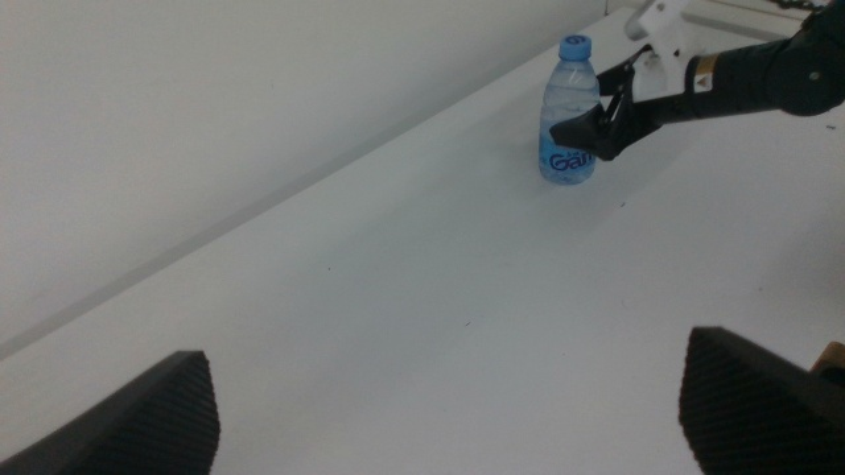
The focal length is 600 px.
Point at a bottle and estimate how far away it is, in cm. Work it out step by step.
Location: (568, 111)
Endpoints: (565, 184), (574, 35)
Span in the image = √((574 − 565)² + (184 − 35)²) = 149 px
Real span ≈ 15.7 cm
Depth = focal length × real span ÷ span in the image = 600 × 15.7 ÷ 149 = 63.2 cm
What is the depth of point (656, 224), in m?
0.610
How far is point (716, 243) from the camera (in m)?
0.584
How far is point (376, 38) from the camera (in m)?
0.737
